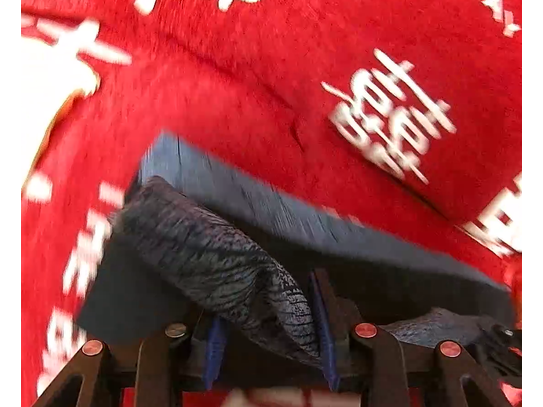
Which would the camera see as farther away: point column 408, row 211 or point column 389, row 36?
It's point column 408, row 211.
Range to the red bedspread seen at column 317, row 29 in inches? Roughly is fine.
That's 10 inches.
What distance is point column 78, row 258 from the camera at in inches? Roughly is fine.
8 inches or so.
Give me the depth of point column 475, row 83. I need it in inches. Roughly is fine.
That's 11 inches.
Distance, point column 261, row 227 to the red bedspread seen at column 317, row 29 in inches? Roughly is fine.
Roughly 9 inches in a straight line.
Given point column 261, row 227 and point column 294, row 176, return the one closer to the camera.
Point column 261, row 227.
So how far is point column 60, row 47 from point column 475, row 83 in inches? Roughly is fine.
About 21 inches.
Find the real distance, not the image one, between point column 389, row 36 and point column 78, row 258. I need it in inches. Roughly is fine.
It's about 16 inches.
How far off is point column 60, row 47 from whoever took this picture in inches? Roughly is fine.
9 inches or so.
